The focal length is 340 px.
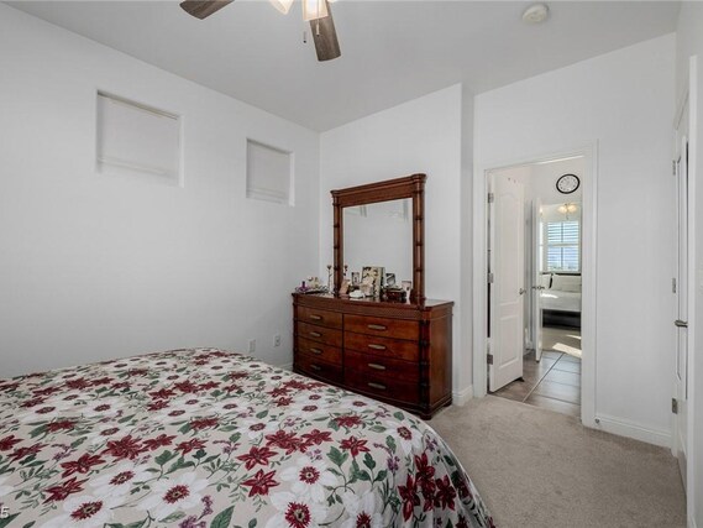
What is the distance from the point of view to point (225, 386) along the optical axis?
1401mm

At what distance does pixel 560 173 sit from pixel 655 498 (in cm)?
482

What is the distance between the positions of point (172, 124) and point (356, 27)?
5.39 ft

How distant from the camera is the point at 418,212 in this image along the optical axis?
3011 mm

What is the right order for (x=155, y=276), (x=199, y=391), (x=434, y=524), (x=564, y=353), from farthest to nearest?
1. (x=564, y=353)
2. (x=155, y=276)
3. (x=199, y=391)
4. (x=434, y=524)

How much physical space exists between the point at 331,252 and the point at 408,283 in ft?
3.75

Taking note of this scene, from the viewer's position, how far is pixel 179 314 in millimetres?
2695

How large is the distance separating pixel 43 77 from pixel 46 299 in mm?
1396

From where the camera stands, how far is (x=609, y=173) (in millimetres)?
2488

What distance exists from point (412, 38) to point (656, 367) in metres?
2.72

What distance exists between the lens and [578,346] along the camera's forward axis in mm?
4819

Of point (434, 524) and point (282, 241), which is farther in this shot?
point (282, 241)

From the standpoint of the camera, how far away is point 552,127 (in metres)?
2.72

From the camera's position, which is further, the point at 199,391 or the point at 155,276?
the point at 155,276

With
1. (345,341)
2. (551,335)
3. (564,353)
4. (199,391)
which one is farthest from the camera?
(551,335)

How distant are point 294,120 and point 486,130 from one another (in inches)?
75.2

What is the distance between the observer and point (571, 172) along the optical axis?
5400 mm

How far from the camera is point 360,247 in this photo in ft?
11.5

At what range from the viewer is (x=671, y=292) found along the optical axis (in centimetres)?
227

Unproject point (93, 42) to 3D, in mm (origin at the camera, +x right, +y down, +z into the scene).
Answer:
(-1779, -1519, 2228)

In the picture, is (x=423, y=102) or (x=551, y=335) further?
(x=551, y=335)

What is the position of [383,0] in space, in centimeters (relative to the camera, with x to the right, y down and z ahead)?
(18, -152, 197)

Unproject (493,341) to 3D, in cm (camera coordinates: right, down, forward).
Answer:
(129, 72, 318)
